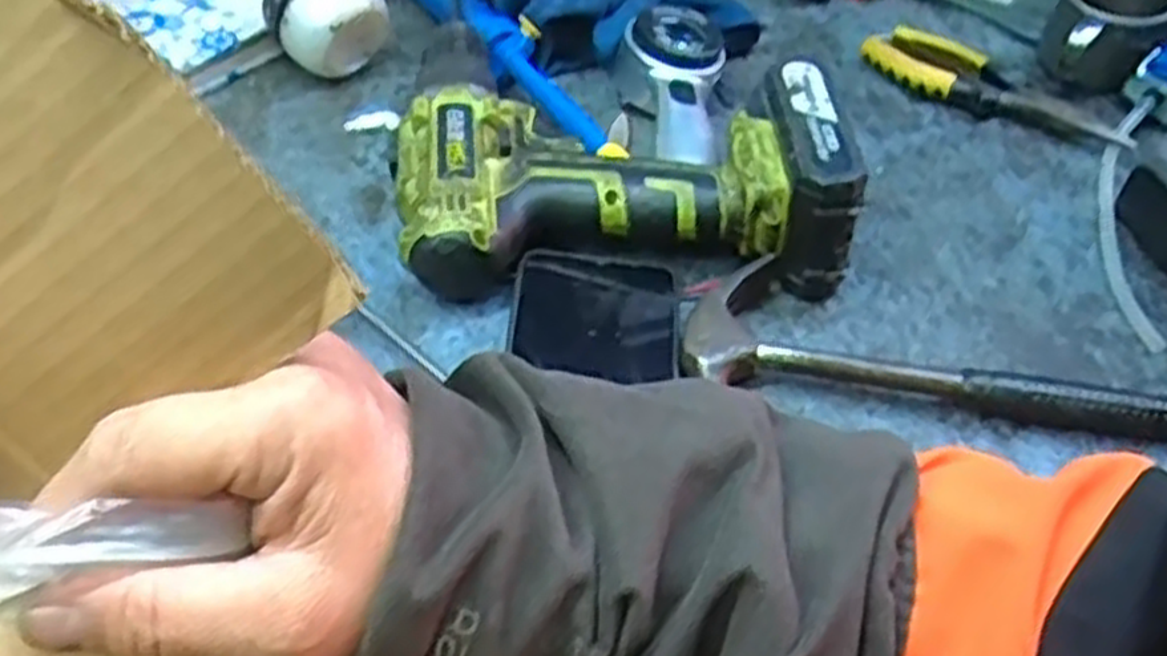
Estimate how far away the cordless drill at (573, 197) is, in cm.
51.0
